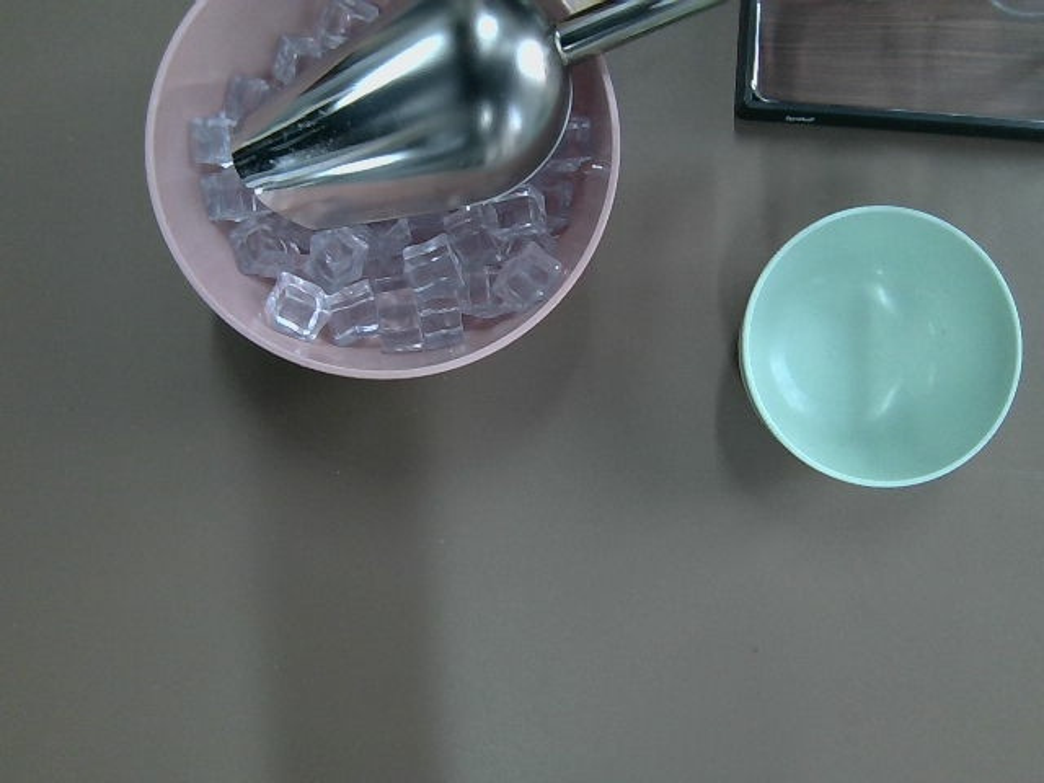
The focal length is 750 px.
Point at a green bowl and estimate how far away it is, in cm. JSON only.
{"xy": [881, 343], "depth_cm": 40.6}
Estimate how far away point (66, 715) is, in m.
0.394
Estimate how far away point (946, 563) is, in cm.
41.2
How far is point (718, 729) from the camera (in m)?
0.405
